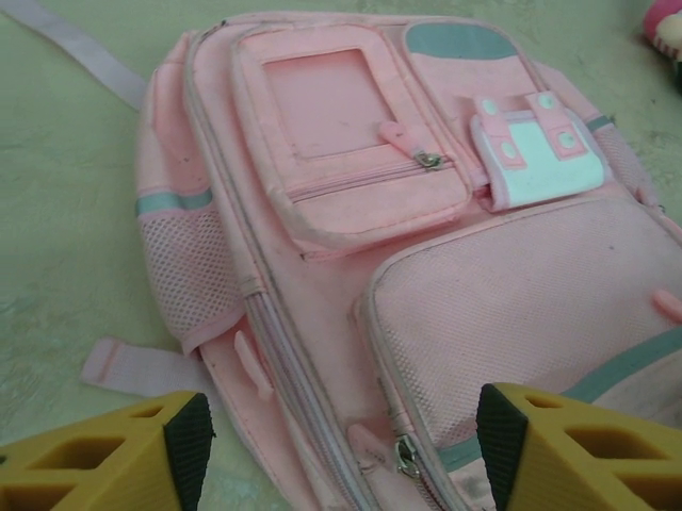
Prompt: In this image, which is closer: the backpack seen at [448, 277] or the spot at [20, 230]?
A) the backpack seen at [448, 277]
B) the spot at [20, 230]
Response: A

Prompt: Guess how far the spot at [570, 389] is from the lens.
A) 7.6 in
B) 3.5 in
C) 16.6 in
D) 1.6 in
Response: A

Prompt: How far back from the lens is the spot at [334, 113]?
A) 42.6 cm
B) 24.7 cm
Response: B

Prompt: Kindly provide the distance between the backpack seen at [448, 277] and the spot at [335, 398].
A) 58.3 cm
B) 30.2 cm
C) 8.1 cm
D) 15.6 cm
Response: C

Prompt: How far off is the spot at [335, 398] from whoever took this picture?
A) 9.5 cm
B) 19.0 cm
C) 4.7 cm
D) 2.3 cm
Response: B

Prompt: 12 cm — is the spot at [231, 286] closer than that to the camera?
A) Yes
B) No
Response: B

